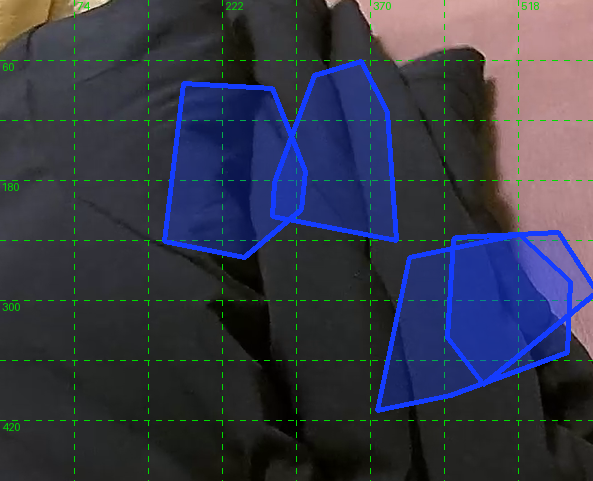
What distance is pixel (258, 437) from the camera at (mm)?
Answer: 129 millimetres.
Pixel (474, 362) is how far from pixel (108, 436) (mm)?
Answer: Looks like 82 millimetres.
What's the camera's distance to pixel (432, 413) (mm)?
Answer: About 129 millimetres.
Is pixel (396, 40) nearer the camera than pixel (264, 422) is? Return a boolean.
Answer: false
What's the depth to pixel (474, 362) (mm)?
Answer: Roughly 132 millimetres.
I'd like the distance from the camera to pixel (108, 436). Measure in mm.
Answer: The depth is 142 millimetres.
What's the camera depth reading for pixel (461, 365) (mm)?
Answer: 132 millimetres or so.
